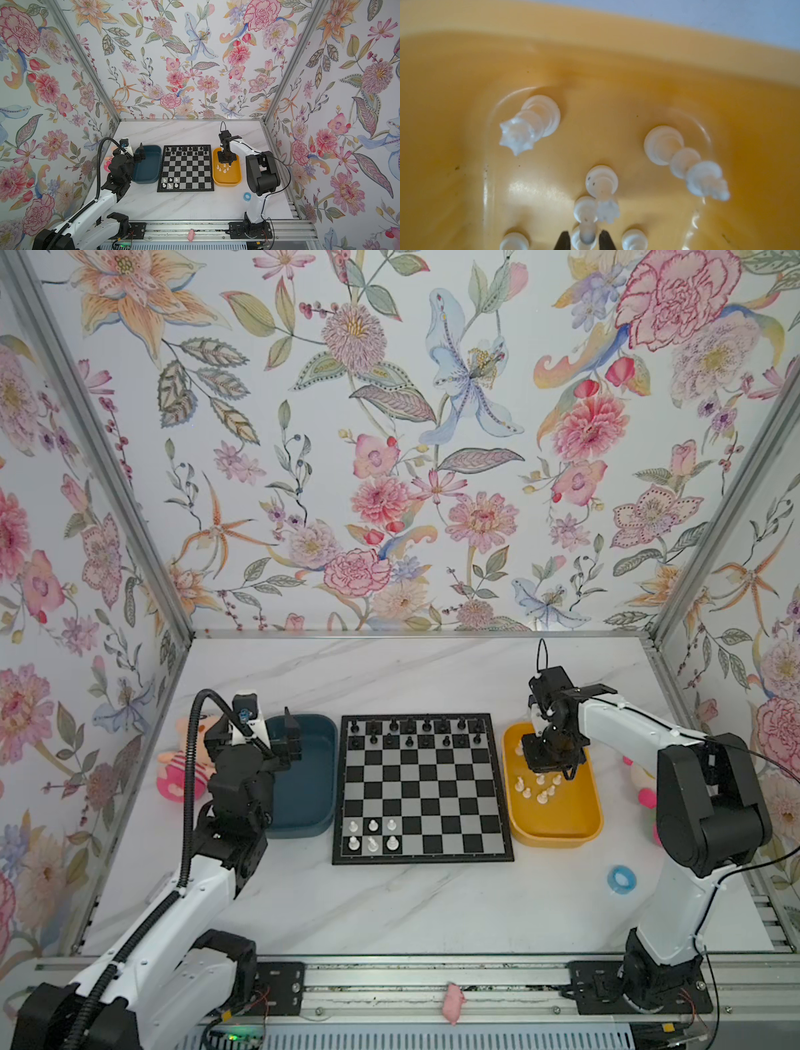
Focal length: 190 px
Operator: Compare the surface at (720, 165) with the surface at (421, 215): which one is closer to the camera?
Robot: The surface at (421, 215).
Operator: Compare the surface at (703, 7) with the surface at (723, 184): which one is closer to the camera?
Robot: The surface at (723, 184).
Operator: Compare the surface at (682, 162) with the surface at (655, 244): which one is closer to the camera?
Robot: The surface at (682, 162).
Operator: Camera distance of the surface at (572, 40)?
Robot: 3.3 centimetres.
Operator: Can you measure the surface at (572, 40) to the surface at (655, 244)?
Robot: 13.2 centimetres.
